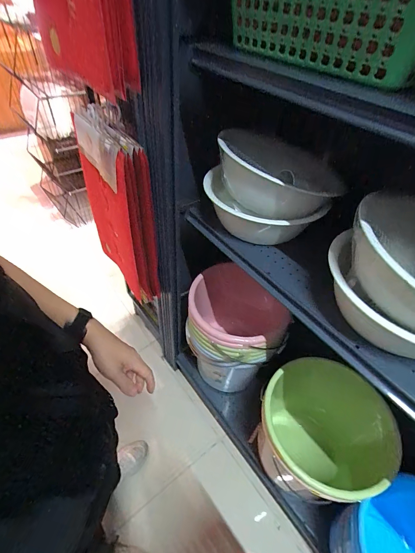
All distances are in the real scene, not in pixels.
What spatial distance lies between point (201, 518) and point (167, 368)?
1.889 feet

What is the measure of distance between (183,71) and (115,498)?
1331 mm

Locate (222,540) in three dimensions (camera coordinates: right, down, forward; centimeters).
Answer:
(5.2, 93.0, 101.8)

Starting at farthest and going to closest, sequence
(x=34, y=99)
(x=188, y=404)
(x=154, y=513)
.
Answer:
(x=34, y=99), (x=188, y=404), (x=154, y=513)

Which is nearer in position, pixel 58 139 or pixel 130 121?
pixel 130 121

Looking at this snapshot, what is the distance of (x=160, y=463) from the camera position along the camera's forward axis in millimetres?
1183

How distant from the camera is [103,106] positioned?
31.65 inches

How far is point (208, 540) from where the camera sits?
3.329ft

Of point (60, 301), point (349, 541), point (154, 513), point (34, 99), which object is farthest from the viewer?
point (34, 99)

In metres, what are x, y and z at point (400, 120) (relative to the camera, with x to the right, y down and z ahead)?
(0.218, -0.176, 0.327)

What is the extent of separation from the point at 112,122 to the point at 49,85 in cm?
83.9

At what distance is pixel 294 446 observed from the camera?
109.7cm

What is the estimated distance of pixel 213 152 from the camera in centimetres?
64.5

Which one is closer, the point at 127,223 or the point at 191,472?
the point at 127,223

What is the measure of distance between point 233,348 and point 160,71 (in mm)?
731

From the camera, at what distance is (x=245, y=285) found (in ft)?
3.437

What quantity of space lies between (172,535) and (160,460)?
245mm

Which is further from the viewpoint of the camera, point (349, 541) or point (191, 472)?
point (191, 472)

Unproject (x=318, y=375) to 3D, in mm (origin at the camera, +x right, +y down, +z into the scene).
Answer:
(377, 338, 983)

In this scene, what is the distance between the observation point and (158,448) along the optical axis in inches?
48.19

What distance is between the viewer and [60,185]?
1.995 m

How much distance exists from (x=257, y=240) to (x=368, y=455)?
2.658 feet

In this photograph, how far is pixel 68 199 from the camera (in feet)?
6.671
